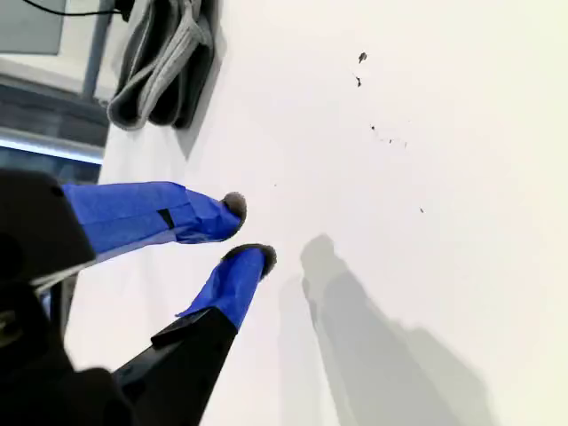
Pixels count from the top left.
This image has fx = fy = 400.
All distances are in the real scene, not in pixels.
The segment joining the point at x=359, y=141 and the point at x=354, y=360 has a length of 7.0 cm.
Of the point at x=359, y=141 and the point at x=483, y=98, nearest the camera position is the point at x=483, y=98.
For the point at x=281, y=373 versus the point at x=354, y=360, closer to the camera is the point at x=354, y=360.
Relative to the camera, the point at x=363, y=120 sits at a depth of 13.5 cm.
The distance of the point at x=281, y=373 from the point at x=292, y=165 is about 8.2 cm.
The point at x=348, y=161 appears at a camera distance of 13.8 cm.
